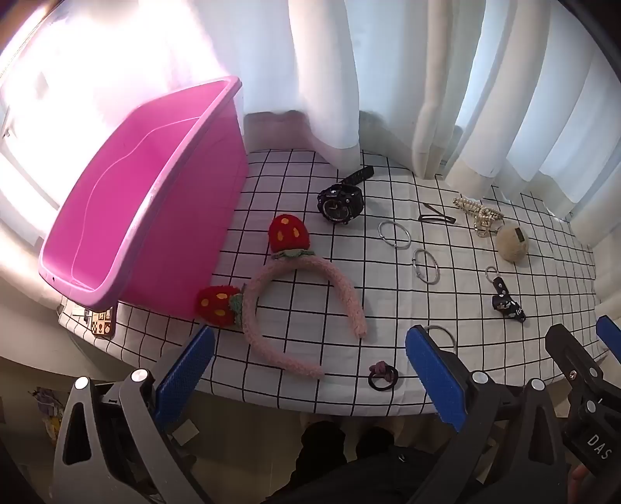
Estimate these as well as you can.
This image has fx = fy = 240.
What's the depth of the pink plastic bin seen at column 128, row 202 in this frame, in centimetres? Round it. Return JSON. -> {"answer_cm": 34}
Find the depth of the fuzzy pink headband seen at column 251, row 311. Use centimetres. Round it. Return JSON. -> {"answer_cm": 29}
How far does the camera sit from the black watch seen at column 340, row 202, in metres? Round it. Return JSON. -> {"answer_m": 0.32}
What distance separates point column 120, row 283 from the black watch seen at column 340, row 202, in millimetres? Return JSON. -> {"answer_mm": 274}
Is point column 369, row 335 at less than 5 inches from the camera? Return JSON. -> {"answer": false}
